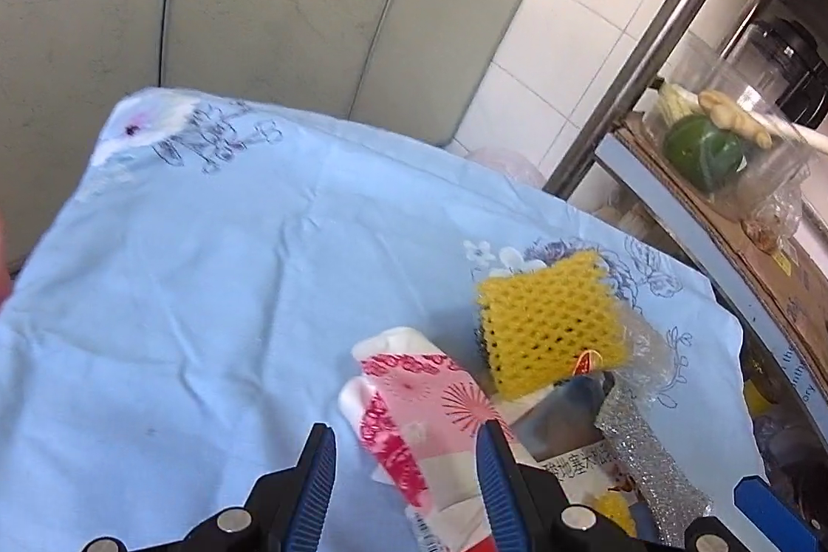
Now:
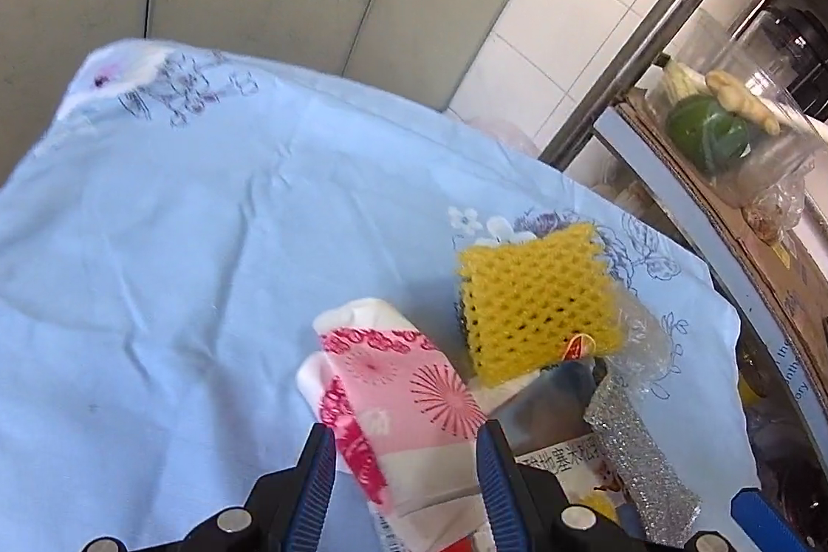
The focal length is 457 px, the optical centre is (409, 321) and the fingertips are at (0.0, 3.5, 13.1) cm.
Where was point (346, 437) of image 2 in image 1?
[385, 450]
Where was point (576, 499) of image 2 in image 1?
[584, 499]
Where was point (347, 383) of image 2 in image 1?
[388, 401]
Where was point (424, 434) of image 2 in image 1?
[455, 443]
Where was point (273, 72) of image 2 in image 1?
[295, 120]
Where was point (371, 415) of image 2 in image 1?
[408, 429]
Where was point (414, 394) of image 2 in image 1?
[445, 408]
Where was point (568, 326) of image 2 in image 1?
[577, 344]
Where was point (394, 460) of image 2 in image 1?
[429, 467]
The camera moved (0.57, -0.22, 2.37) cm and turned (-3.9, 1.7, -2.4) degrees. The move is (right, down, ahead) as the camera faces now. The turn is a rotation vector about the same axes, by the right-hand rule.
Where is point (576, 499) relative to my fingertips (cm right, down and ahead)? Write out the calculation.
In image 1: (584, 499)
Lens distortion: too large to triangulate
Depth by eye ≈ 17.8 cm
Right of the camera ≈ 7.3 cm
Down from the camera ≈ 7.7 cm
From the fingertips = (right, down, depth) − fingertips = (7.3, 7.7, 17.8) − (0.0, 3.5, 13.1) = (7.3, 4.2, 4.7) cm
If I closed now, would that point be between the fingertips? no
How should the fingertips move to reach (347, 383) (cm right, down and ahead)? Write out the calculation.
In image 1: (388, 401)
Lens distortion: small
Without the rotation = (388, 401) rotated by (3.9, -1.7, 2.4) degrees = (372, 368)
Disparity in x = 372 − 347 = 25 px
Pixels from centre = 372 − 409 = -37 px
Depth = (focal length × move right − pixels from centre × move ahead) ÷ disparity = (457 × 0.57 − (-37) × 2.37) ÷ 25 = (260.49 − (-87.69)) ÷ 25 = 348.18 ÷ 25 = 13.9 cm
Right of the camera = (x − centre x) × depth ÷ focal length = (347 − 409) × 13.9 ÷ 457 = -1.9 cm
Down from the camera = (y − centre y) × depth ÷ focal length = (383 − 321) × 13.9 ÷ 457 = 1.9 cm
From the fingertips = (right, down, depth) − fingertips = (-1.9, 1.9, 13.9) − (0.0, 3.5, 13.1) = (-1.9, -1.6, 0.8) cm
If I closed now, would that point be between the fingertips? maybe
